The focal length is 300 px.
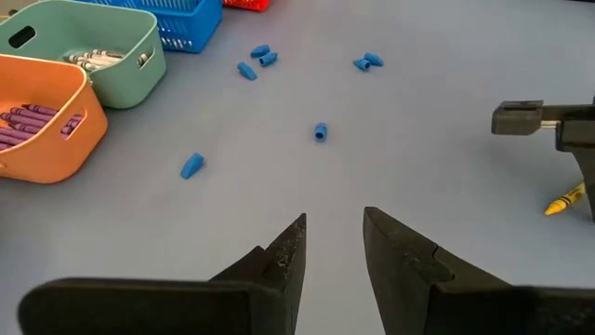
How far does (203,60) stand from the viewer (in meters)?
0.37

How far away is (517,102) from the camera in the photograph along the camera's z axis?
0.24 m

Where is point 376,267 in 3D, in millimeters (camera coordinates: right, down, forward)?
(23, 28, 88)

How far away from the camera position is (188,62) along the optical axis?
36.8 cm

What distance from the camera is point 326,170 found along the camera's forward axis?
0.909 ft

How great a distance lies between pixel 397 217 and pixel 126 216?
0.23 m

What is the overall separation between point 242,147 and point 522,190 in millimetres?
258

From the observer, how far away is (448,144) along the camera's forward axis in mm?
295

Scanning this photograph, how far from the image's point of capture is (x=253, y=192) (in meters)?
0.27

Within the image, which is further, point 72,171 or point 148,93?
point 148,93

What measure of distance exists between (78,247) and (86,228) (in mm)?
16

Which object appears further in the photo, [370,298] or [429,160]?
[429,160]

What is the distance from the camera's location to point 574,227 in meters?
0.25

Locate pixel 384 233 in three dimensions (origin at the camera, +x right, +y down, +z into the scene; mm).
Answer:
(24, 17, 84)

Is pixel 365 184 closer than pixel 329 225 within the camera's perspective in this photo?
No

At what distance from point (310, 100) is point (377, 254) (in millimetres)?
263

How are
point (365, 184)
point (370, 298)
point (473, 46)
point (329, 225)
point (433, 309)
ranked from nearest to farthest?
point (433, 309) → point (370, 298) → point (329, 225) → point (365, 184) → point (473, 46)

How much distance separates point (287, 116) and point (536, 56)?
1.077 feet

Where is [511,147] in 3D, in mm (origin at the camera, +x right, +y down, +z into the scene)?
(208, -23, 293)

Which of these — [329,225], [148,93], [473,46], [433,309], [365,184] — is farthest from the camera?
[473,46]

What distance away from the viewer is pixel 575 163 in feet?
0.93

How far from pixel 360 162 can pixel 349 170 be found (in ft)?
0.05

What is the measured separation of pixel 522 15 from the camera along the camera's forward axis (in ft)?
1.40
